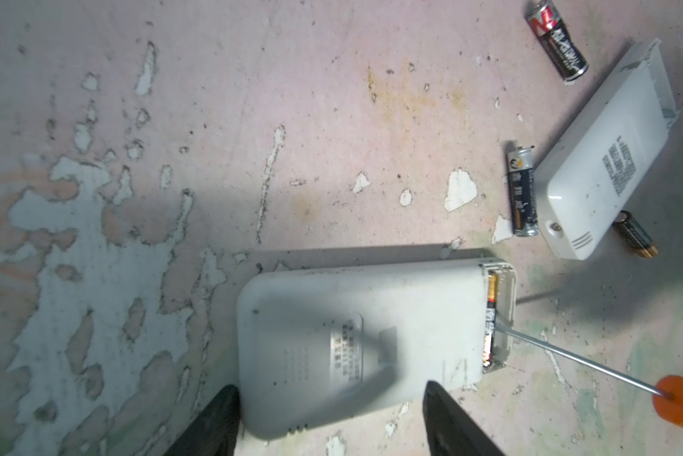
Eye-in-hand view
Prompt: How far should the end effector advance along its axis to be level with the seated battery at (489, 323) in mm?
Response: 35

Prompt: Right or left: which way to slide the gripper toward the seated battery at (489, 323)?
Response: right

